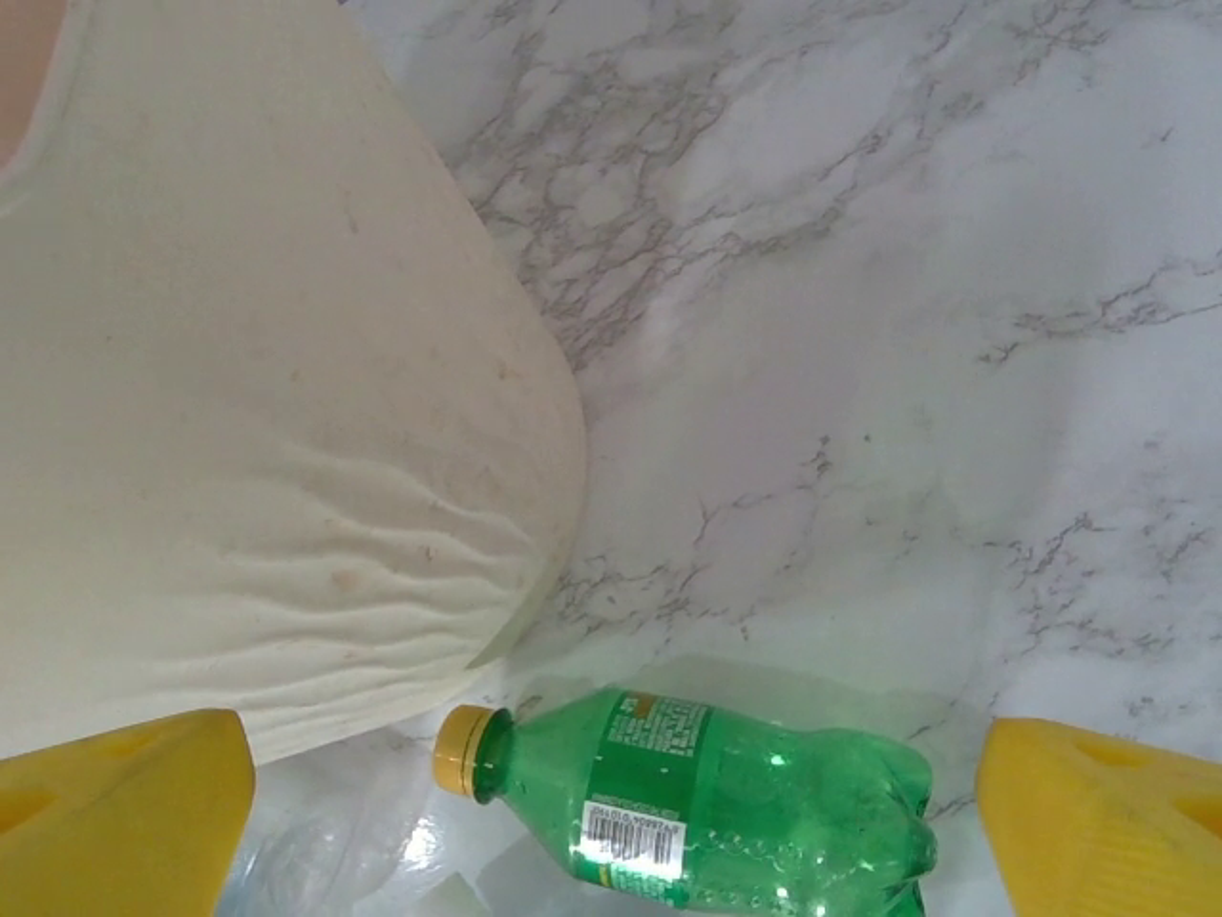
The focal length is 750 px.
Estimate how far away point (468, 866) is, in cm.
29.0
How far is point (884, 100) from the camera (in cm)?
31.7
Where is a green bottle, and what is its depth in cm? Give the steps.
Position in the image: (684, 803)
Edge pixels: (433, 759), (935, 849)
Size in the image = √((935 − 433)² + (849 − 759)²) = 510 px
Physical size ≈ 16.0 cm
Distance = focal length × physical size ÷ size in the image = 750 × 16.0 ÷ 510 = 23.5 cm
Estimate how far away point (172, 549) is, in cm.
12.4
